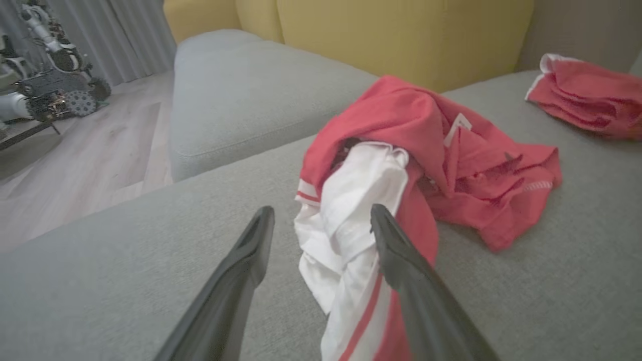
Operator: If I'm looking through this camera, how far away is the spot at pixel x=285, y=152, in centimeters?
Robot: 35 centimeters
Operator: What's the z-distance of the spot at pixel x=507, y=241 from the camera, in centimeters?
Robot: 17 centimeters
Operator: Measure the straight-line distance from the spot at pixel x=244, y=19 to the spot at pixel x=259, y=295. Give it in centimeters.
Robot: 242 centimeters
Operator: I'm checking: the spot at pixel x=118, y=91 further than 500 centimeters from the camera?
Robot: no
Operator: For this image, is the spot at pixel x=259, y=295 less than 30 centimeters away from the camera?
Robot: yes
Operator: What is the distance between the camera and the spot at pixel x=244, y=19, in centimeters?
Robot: 199 centimeters
